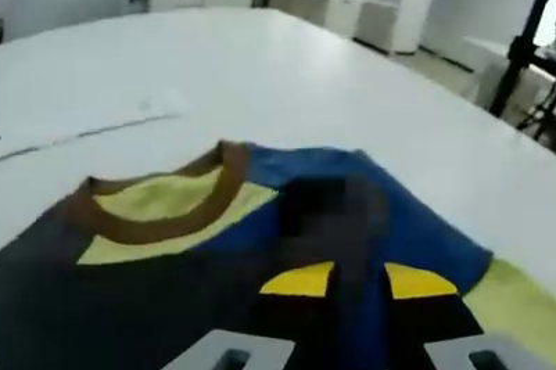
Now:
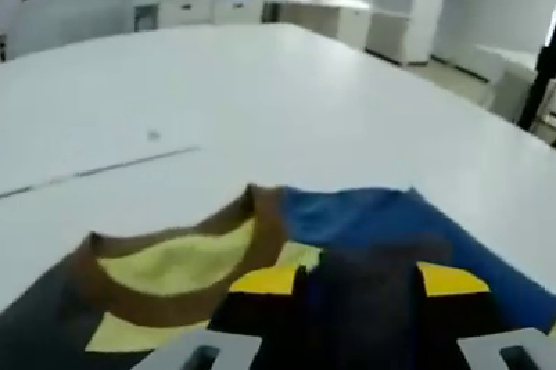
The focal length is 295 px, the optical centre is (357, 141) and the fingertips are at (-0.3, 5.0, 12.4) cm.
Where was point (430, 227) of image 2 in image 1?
[372, 181]
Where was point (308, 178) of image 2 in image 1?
[273, 139]
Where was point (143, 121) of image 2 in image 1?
[135, 93]
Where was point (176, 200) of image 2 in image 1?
[160, 153]
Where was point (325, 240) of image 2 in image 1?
[281, 185]
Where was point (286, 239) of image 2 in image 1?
[245, 180]
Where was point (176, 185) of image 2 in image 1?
[161, 142]
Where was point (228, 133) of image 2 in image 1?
[209, 103]
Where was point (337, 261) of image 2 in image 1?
[289, 199]
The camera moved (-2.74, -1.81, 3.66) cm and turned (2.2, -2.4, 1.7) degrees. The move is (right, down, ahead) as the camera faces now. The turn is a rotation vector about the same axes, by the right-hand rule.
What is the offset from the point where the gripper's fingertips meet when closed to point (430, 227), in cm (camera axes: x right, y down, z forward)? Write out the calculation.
In image 1: (372, 181)
Lens distortion: too large to triangulate
Depth: about 19.4 cm
Right of the camera: about 5.0 cm
Down from the camera: about 6.0 cm
From the fingertips = (right, down, depth) - fingertips = (5.0, 6.0, 19.4) - (-0.3, 5.0, 12.4) = (5.3, 1.0, 7.0) cm
Would closing now pinch that exact spot? no
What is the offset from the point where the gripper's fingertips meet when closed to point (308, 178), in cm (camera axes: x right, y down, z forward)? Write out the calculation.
In image 1: (273, 139)
Lens distortion: small
Without the rotation = (273, 139) rotated by (-2.2, 2.4, -1.7) degrees = (286, 153)
Disparity in y = 153 - 178 = -25 px
Pixels from centre = 153 - 141 = 12 px
Depth = (focal length * move down - pixels from centre * move ahead) / disparity = (295 * (-1.81) - 12 * 3.66) / (-25) = (-533.95 - 43.92) / (-25) = -577.87 / (-25) = 23.1 cm
Right of the camera = (x - centre x) * depth / focal length = (308 - 357) * 23.1 / 295 = -3.8 cm
Down from the camera = (y - centre y) * depth / focal length = (178 - 141) * 23.1 / 295 = 2.9 cm
From the fingertips = (right, down, depth) - fingertips = (-3.8, 2.9, 23.1) - (-0.3, 5.0, 12.4) = (-3.5, -2.1, 10.7) cm
Would closing now pinch that exact spot? no
